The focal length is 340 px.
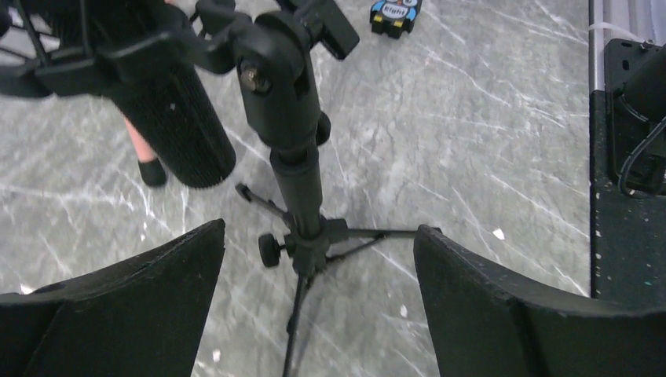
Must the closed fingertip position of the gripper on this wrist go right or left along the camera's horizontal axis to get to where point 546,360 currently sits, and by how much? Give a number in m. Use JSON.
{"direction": "right", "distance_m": 0.044}

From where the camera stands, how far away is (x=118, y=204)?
0.308 metres

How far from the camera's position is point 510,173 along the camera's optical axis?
12.38 inches

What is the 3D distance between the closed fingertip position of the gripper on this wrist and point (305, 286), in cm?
12.9

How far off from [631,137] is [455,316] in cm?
34.4

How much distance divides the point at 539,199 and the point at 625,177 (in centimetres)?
7.7

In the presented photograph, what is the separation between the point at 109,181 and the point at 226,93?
146mm

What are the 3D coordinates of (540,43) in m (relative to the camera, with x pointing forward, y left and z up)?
(0.400, -0.249, 0.175)

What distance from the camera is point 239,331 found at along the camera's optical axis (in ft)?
0.833

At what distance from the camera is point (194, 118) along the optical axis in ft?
0.528

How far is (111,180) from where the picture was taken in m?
0.321

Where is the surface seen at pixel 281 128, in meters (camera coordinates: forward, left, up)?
(0.111, 0.016, 0.020)

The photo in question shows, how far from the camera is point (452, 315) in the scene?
10.1 cm

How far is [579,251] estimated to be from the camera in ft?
0.910

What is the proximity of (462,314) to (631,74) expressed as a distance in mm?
419

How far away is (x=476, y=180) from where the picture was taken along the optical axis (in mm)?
312

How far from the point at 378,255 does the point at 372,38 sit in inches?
10.69

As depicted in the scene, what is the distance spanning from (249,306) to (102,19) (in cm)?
21.2

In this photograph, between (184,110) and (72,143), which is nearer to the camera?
(184,110)

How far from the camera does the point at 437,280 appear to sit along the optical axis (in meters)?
0.116

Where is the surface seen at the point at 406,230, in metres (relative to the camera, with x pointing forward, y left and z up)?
(0.285, -0.062, -0.033)

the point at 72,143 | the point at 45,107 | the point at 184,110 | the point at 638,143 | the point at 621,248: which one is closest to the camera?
the point at 184,110

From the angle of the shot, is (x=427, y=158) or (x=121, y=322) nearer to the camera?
(x=121, y=322)

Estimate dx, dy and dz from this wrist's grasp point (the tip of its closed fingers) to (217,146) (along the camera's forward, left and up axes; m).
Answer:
(0.033, 0.056, 0.041)

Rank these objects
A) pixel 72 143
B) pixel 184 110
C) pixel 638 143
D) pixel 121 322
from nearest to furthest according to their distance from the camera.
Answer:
pixel 121 322 < pixel 184 110 < pixel 638 143 < pixel 72 143

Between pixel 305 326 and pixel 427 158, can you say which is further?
pixel 427 158

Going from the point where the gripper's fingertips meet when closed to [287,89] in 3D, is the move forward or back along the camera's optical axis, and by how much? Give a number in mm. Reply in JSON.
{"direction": "back", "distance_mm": 50}
